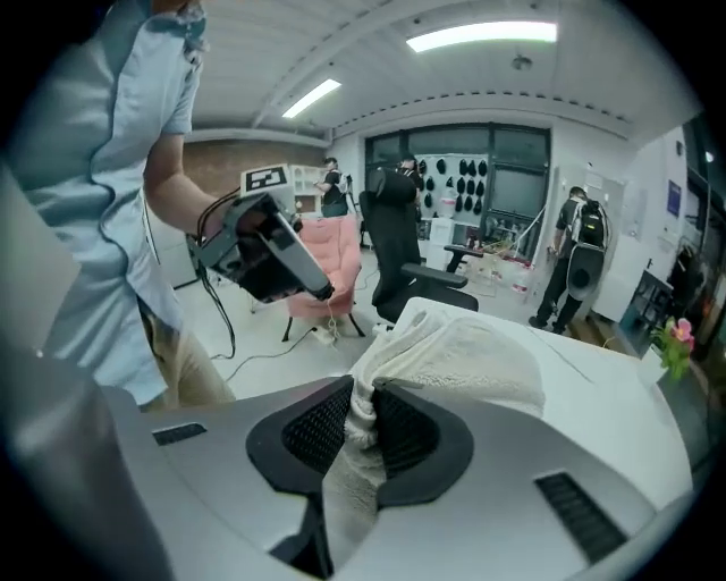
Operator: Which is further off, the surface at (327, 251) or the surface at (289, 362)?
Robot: surface at (327, 251)
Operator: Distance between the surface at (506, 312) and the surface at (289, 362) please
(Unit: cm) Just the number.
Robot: 221.1
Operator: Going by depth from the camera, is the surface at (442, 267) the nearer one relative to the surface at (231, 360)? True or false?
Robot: False.
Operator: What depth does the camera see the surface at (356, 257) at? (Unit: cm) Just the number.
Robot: 116.5
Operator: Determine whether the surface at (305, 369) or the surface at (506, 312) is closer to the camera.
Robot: surface at (305, 369)
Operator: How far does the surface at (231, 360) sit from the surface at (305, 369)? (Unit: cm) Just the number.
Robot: 61.2
